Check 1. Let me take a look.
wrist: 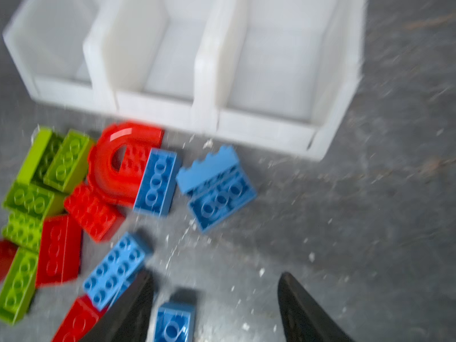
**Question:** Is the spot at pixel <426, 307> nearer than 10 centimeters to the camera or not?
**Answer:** no

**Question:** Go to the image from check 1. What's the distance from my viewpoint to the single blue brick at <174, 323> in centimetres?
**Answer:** 17 centimeters

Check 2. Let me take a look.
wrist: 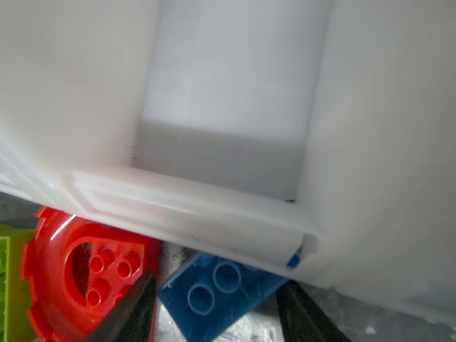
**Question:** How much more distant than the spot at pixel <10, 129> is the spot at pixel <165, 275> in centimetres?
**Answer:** 6 centimeters

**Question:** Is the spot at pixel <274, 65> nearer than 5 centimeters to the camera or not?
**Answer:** no

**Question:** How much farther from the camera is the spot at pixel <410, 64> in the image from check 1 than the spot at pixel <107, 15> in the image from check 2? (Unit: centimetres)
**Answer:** 15 centimeters

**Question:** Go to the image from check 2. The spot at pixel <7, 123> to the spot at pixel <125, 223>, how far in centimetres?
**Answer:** 5 centimeters

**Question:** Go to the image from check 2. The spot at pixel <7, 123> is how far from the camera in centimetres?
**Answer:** 6 centimeters

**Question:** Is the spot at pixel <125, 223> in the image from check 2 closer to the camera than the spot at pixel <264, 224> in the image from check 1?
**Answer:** yes

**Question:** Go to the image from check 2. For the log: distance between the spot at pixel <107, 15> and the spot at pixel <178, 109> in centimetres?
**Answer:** 5 centimeters

